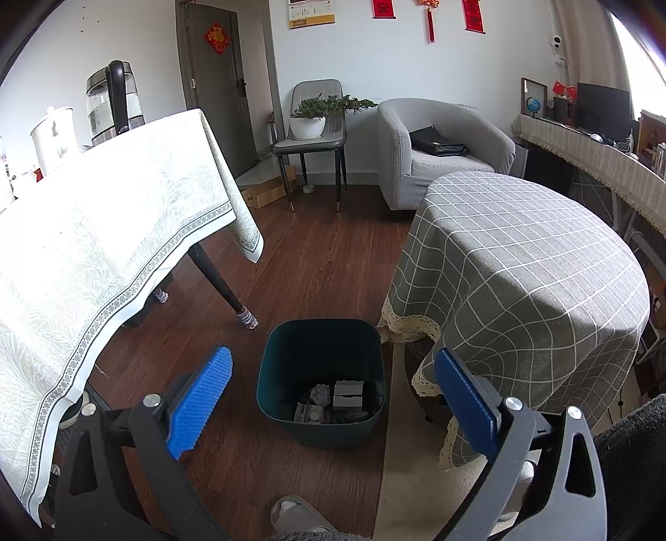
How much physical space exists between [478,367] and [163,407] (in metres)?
0.360

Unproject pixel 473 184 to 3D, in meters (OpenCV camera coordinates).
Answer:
(0.288, -0.185, 0.436)

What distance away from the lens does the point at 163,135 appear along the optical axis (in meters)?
0.354

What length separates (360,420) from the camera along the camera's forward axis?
0.566m

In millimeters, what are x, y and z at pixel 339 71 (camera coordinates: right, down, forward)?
(57, -1382, 1322)

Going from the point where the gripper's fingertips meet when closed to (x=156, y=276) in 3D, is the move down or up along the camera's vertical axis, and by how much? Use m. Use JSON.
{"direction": "up", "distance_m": 0.033}

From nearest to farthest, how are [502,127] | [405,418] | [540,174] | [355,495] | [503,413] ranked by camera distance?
[503,413] < [355,495] < [405,418] < [540,174] < [502,127]

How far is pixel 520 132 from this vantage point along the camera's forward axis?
123.0cm

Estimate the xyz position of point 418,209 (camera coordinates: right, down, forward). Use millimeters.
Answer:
(140, -105, 382)

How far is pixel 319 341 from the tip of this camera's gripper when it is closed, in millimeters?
446

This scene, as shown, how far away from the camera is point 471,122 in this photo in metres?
1.153

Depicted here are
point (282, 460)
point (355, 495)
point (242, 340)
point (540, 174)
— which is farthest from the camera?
point (540, 174)

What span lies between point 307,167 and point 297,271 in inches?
42.74

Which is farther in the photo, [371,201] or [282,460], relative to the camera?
[371,201]

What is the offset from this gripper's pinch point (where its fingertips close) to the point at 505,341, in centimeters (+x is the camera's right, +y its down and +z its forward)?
(20.6, 4.3, 11.2)

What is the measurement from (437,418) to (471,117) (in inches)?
61.60

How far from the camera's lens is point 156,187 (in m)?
0.374

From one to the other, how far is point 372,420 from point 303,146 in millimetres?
1361

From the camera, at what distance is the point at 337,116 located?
143.5 cm

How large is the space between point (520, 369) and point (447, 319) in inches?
5.70

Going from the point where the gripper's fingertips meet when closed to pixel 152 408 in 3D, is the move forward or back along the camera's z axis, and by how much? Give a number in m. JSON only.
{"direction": "back", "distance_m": 0.070}

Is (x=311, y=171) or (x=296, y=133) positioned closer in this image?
(x=296, y=133)

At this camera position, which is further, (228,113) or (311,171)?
(228,113)

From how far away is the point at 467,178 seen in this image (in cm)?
46.2

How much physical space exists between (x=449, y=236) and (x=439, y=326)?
0.529 ft

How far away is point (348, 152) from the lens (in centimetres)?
169.7

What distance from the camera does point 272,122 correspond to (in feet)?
9.215
